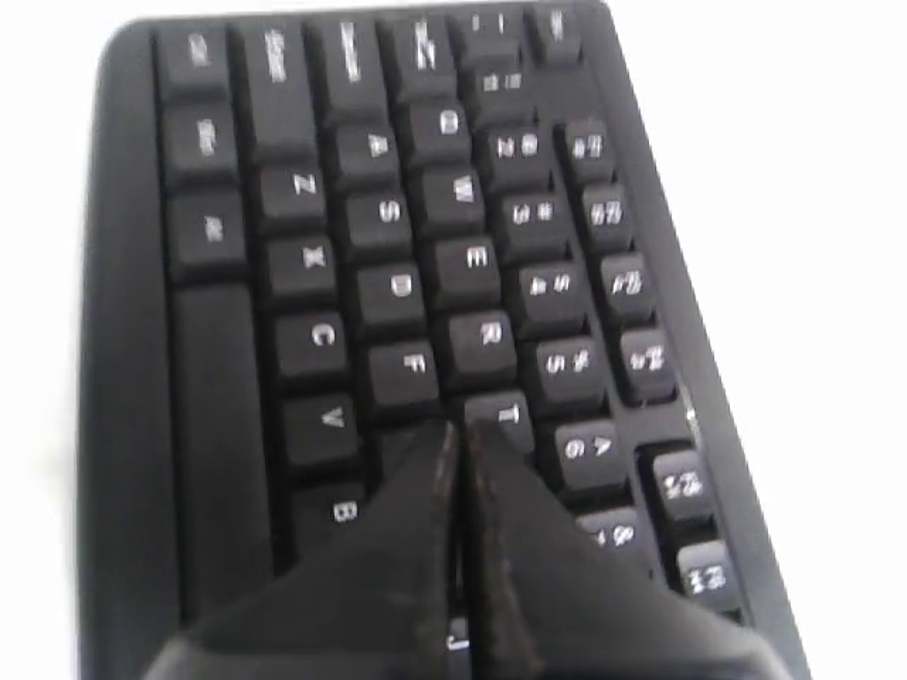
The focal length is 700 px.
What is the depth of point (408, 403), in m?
0.15
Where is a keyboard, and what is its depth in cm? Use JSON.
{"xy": [373, 223], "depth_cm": 16.5}
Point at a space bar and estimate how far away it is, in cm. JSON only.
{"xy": [224, 523], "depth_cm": 14.0}
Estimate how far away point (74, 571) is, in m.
0.15
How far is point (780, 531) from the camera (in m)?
0.18
